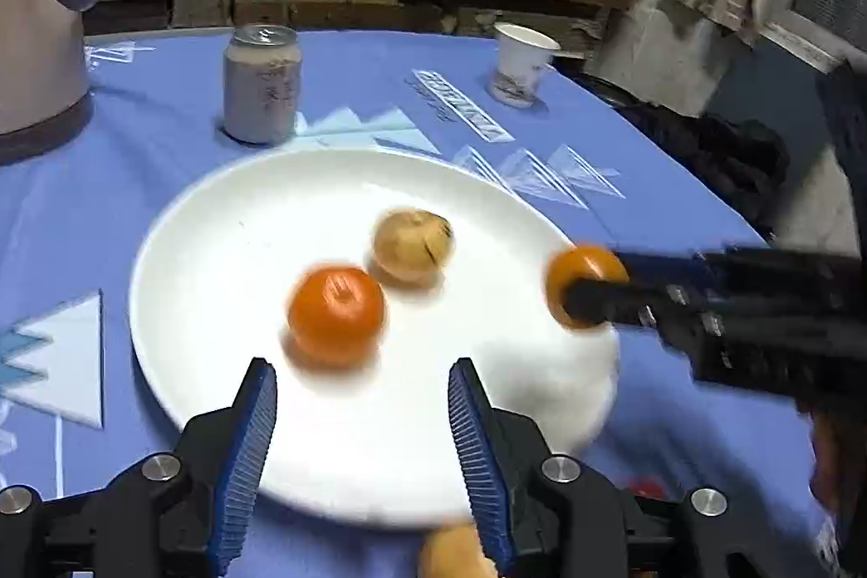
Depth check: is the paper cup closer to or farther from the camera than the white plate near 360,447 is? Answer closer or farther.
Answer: farther
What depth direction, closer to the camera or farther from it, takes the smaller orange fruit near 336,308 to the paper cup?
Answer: farther
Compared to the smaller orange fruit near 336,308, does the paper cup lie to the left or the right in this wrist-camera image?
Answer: right
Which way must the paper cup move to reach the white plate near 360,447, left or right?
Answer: left
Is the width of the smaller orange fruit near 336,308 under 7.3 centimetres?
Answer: Yes.
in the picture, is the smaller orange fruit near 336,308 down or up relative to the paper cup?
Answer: down
